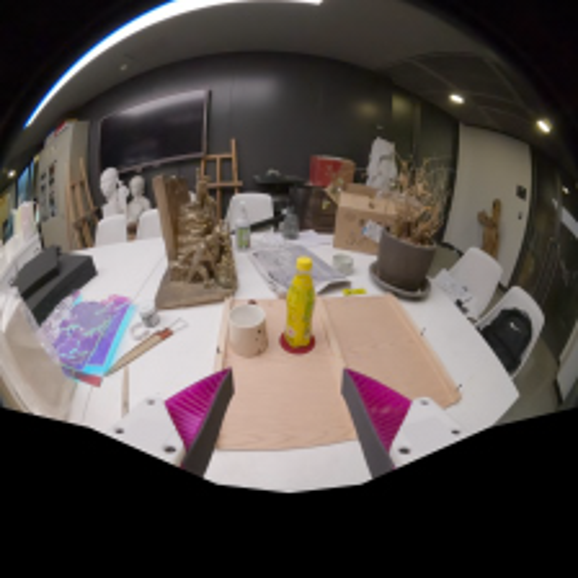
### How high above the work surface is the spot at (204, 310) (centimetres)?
Around 0.0 cm.

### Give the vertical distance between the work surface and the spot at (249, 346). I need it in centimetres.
Around 4.0 cm.

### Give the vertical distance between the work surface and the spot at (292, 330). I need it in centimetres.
Around 5.9 cm.

